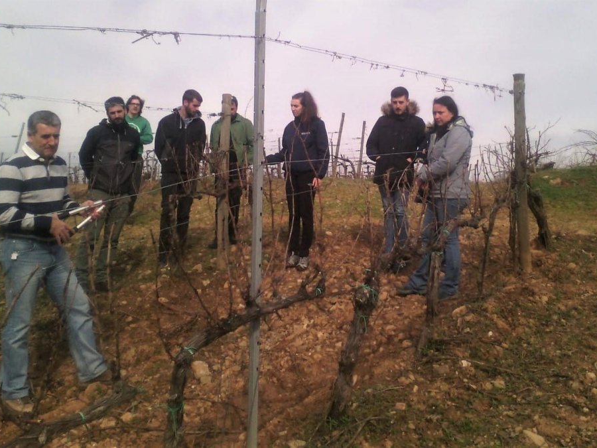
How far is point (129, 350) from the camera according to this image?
398 cm

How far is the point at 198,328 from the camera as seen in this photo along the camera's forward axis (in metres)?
4.10

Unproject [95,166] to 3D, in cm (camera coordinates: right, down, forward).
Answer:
(-165, -47, 454)

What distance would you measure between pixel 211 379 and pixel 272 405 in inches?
20.8

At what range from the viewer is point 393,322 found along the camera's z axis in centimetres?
412

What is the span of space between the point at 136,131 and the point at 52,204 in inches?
63.2

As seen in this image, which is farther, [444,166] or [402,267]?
[402,267]

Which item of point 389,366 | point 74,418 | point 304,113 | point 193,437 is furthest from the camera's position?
point 304,113

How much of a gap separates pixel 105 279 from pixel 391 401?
2561mm

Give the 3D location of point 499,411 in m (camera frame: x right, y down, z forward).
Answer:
(1.20, 1.12, 3.15)

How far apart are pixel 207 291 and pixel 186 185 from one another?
3.10 ft

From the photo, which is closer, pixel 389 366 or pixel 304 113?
pixel 389 366

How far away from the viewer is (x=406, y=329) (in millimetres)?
4020

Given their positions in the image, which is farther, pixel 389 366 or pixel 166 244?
pixel 166 244

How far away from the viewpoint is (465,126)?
402 centimetres

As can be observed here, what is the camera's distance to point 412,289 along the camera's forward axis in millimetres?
4488

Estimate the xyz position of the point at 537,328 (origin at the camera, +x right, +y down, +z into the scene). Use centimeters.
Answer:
(181, 79, 399)

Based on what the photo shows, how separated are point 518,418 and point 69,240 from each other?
307cm

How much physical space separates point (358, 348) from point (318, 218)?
322 cm

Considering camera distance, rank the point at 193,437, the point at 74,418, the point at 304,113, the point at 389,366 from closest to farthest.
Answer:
the point at 74,418 → the point at 193,437 → the point at 389,366 → the point at 304,113

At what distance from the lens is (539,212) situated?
521cm

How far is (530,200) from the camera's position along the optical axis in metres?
5.11

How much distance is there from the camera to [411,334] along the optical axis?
396 cm
